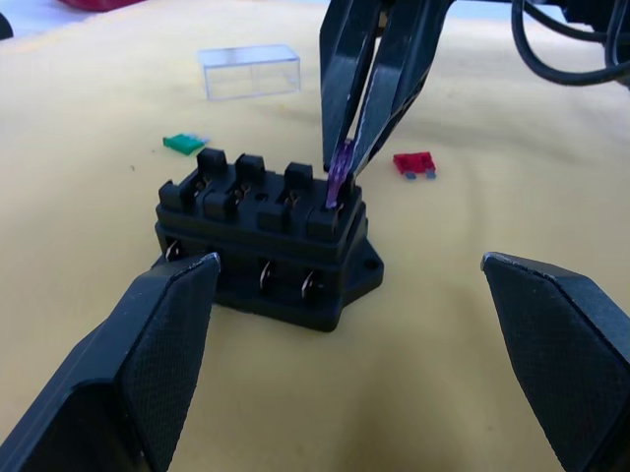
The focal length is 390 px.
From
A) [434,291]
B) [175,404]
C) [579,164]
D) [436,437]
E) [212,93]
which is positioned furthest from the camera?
[212,93]

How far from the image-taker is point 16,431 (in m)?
0.052

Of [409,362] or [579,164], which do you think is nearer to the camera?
[409,362]

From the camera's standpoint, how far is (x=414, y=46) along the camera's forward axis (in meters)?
0.106

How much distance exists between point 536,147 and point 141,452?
24.6 cm

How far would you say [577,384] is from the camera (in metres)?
0.065

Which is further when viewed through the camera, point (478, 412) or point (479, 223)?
point (479, 223)

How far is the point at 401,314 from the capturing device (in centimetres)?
13.5

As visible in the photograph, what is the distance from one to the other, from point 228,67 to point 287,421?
0.266 metres

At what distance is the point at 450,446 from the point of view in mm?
100

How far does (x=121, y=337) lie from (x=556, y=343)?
77 millimetres

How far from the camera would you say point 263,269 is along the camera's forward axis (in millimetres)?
131

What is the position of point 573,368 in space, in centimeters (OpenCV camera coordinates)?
(4.6, 2.4, 6.6)

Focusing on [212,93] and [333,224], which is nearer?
[333,224]

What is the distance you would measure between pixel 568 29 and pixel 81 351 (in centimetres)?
31.1

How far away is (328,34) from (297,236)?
0.062 metres

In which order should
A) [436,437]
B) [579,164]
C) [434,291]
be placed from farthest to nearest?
1. [579,164]
2. [434,291]
3. [436,437]

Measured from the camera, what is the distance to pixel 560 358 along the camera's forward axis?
69 millimetres

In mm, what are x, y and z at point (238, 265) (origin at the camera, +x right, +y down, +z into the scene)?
(-26, 11, 133)

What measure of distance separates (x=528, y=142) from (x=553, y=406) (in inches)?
7.86

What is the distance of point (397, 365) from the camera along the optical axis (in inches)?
4.68

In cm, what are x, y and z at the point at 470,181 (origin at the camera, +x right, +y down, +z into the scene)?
(8.2, -2.6, 19.9)

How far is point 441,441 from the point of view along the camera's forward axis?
0.101 m
